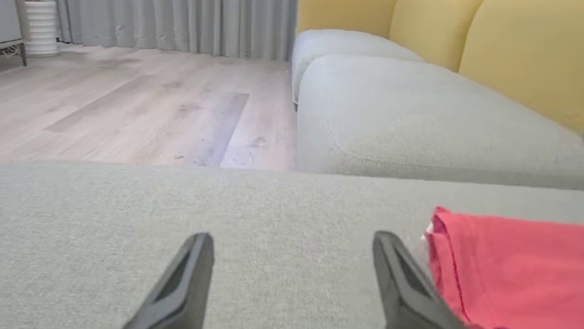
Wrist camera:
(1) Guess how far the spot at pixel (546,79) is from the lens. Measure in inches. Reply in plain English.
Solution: The spot at pixel (546,79) sits 41.3in from the camera.
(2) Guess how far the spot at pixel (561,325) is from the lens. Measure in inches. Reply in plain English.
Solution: The spot at pixel (561,325) sits 7.6in from the camera.
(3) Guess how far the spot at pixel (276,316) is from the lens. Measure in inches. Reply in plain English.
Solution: The spot at pixel (276,316) sits 9.0in from the camera.
